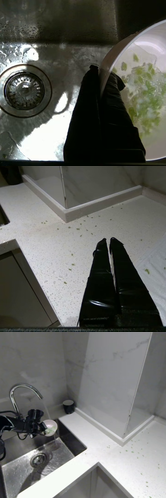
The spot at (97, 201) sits 584 millimeters from the camera.
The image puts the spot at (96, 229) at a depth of 515 millimeters.
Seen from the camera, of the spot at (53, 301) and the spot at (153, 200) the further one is the spot at (153, 200).
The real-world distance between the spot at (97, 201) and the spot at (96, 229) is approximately 141 millimeters.
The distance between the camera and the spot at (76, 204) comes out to 551 millimeters.
